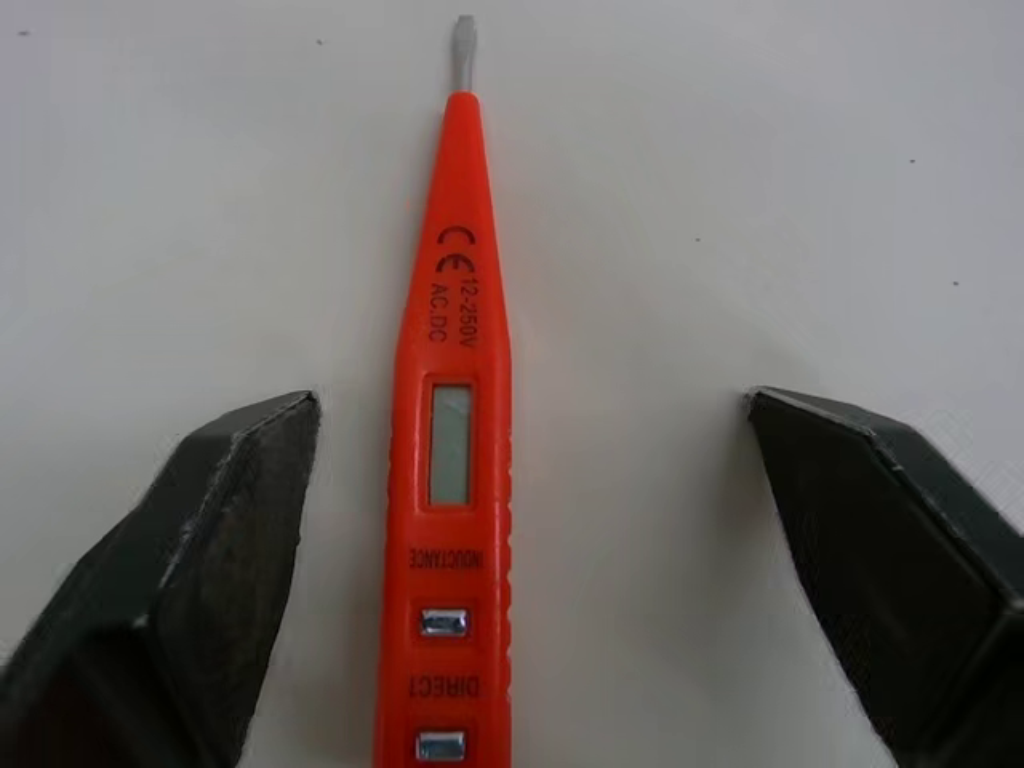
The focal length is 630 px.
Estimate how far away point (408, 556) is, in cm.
8.3
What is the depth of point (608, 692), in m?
0.09
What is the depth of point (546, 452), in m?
0.10
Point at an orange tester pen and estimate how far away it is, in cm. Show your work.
Location: (452, 466)
Edge pixels: (394, 391), (509, 391)
Size in pixels = 509 - 394 = 115 px
Physical size ≈ 1.6 cm
Depth = focal length × physical size / size in pixels = 630 × 1.6 / 115 = 8.8 cm
